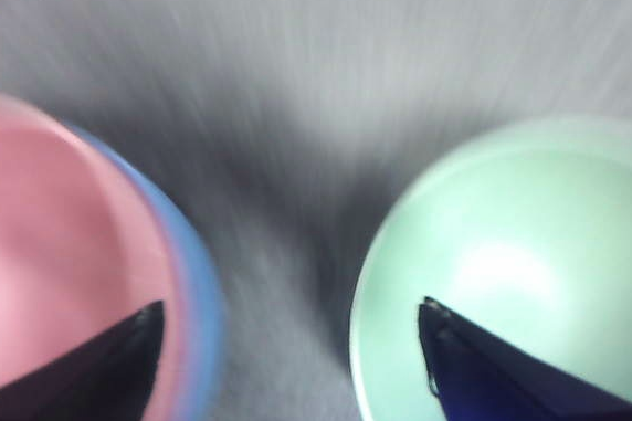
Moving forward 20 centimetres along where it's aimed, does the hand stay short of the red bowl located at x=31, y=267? no
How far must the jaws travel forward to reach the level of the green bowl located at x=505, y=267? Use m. Measured along the approach axis, the fingertips are short of the green bowl located at x=505, y=267 by 0.100 metres.
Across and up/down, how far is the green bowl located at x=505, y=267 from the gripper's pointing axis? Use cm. Aligning the claw with the green bowl located at x=505, y=267 in the tool frame takes 10.1 centimetres right and 3.6 centimetres down.
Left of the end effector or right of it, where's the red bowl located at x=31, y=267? To center on the red bowl located at x=31, y=267, the arm must translate left.
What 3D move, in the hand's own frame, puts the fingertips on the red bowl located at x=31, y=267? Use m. The TCP reaches the red bowl located at x=31, y=267 after a tool-frame translation of 0.122 metres left, 0.034 metres down and 0.097 metres forward.
